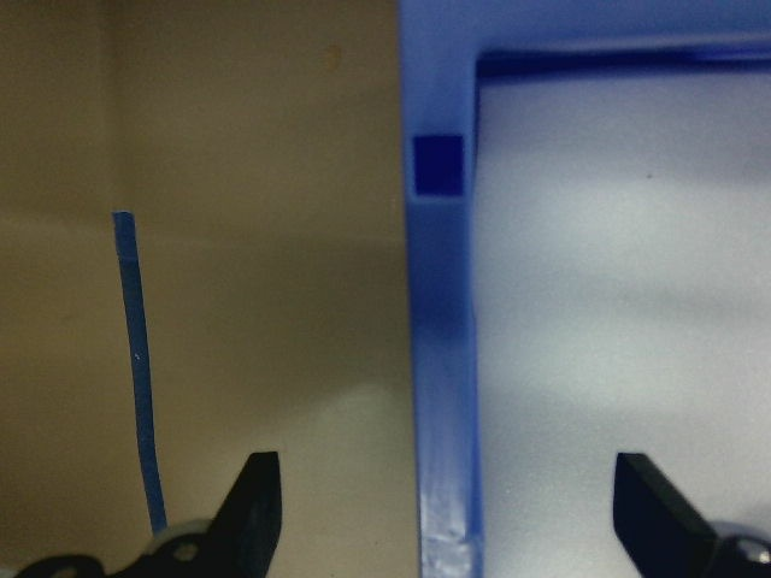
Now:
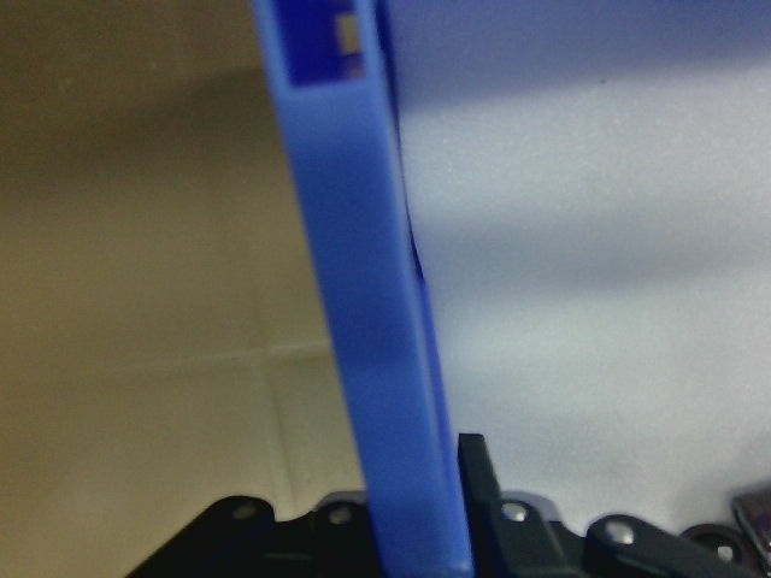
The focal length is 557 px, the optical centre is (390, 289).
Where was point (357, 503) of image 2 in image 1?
on the gripper
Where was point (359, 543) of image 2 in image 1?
on the gripper
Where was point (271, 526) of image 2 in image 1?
on the gripper
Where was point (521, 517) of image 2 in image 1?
on the gripper
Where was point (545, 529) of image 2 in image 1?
on the gripper
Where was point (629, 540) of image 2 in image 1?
on the gripper
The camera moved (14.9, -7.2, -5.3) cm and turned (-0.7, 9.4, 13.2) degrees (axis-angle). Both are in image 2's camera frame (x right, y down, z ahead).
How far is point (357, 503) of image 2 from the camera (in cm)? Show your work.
Same point in image 1: it moves with the camera, so can't triangulate
Depth ≈ 11.9 cm
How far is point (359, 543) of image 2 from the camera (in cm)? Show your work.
Same point in image 1: it moves with the camera, so can't triangulate
Depth ≈ 10.8 cm
